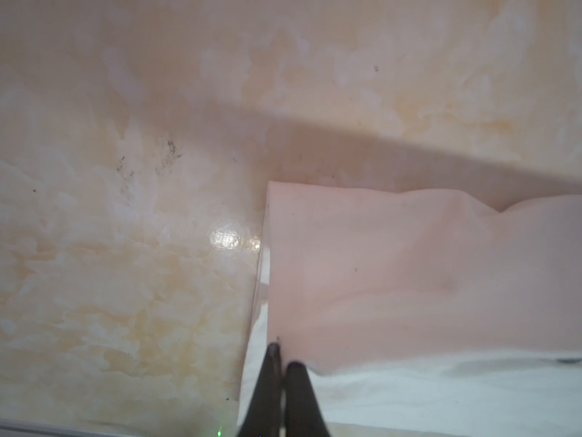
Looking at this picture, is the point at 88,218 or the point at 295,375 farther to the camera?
the point at 88,218

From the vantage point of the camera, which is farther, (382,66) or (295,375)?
(382,66)

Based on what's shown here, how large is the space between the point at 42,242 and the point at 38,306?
0.182ft

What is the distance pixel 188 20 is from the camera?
120 mm

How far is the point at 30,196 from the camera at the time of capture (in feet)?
0.484

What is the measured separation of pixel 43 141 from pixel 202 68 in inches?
4.02

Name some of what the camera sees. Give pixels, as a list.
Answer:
- cloth [433, 272]

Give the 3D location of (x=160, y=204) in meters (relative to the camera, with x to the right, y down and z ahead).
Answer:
(-0.083, -0.008, 0.154)

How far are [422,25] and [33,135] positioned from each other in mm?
219

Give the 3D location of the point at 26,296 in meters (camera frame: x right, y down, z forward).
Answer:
(-0.196, 0.054, 0.175)

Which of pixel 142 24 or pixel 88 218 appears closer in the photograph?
pixel 142 24

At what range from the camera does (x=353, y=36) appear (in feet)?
0.411

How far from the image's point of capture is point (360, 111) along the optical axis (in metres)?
0.139

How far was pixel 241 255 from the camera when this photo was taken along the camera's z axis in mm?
169

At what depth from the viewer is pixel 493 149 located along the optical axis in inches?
5.89

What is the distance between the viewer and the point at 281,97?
0.440 feet

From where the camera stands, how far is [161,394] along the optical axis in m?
0.220

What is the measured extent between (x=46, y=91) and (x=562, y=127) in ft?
0.955
